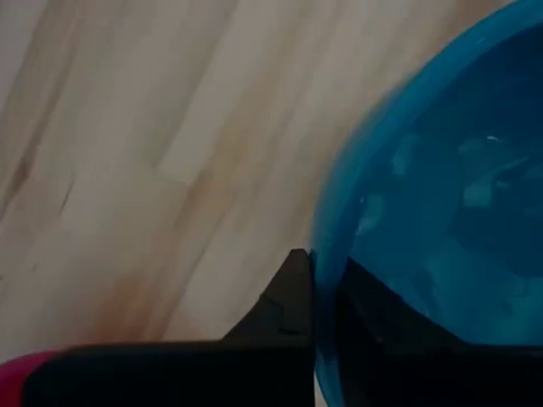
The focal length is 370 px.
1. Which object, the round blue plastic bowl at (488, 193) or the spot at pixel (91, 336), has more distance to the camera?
The spot at pixel (91, 336).
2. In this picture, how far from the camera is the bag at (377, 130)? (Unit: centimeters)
I can't find the bag in this picture.
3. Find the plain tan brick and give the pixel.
I don't see a plain tan brick.
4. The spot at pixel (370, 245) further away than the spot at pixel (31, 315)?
No.
